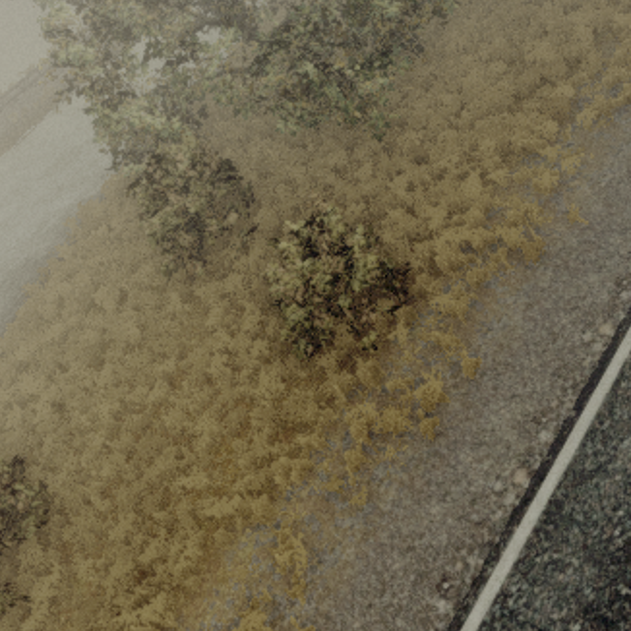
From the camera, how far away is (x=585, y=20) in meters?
16.4

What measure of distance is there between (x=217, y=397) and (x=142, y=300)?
3.98 meters

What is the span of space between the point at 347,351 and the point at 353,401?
42.9 inches

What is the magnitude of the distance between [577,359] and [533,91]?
26.0ft

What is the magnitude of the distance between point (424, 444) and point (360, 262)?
3.30 metres

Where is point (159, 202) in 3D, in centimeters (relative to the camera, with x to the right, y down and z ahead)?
(-386, -282, 1463)

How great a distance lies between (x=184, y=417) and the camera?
13.0m

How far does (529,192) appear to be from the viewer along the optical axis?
13.6 metres

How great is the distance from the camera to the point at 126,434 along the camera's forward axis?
13652mm

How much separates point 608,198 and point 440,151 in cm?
392

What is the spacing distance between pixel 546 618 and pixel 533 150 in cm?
948

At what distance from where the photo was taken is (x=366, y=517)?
34.6 ft

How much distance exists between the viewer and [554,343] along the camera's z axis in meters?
11.3

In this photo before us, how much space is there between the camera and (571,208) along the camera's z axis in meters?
12.7

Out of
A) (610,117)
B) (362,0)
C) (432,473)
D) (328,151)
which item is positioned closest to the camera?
(432,473)

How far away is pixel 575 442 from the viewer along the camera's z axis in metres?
10.0

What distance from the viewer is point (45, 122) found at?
28484mm

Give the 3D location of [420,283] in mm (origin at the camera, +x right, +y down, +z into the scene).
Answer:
(2004, -709, 12737)

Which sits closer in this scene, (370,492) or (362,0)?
(370,492)

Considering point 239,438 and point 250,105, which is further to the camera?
point 250,105

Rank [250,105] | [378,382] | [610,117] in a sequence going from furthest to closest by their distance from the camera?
[250,105] > [610,117] > [378,382]

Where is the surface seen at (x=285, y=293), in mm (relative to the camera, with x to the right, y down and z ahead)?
(-635, -483, 12025)
